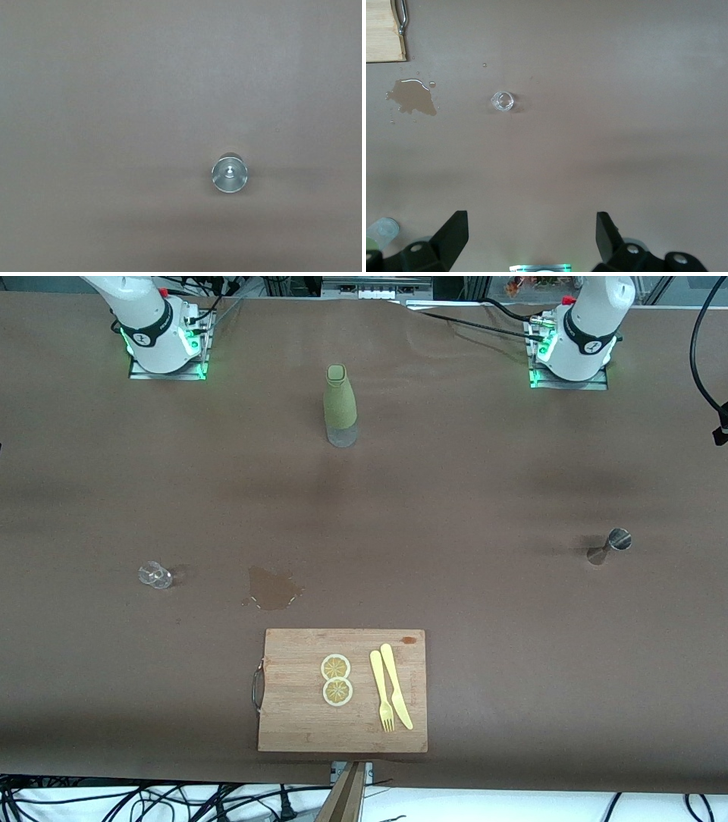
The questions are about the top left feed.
Prompt: Give me the width of the jigger seen at (x=228, y=175), please.
Response: 0.059 metres

